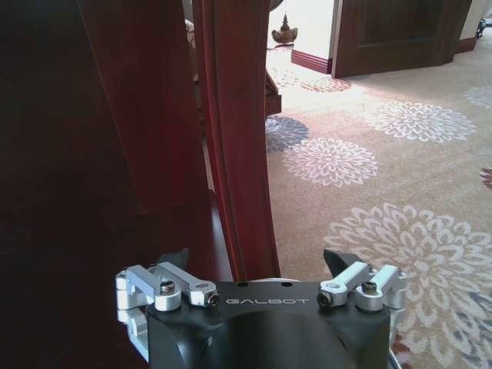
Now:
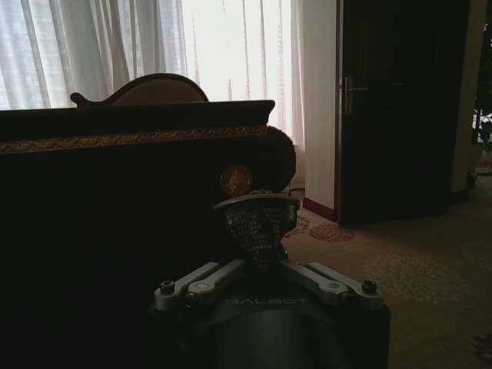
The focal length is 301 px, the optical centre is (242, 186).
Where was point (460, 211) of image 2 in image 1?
[466, 60]
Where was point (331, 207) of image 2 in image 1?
[325, 57]
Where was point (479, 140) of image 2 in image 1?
out of view
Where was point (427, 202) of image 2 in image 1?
[433, 48]
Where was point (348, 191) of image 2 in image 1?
[348, 33]
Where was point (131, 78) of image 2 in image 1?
out of view
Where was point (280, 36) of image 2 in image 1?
out of view
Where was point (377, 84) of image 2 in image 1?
out of view
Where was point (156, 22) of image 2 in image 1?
out of view
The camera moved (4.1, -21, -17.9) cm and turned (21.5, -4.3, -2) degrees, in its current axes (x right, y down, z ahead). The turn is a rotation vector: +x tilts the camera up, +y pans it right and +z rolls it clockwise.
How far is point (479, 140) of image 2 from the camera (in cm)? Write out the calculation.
Same point in image 1: out of view, so can't triangulate
Depth by eye ≈ 278.8 cm
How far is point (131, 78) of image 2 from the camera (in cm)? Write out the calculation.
Same point in image 1: out of view, so can't triangulate
Depth by eye ≈ 232.6 cm
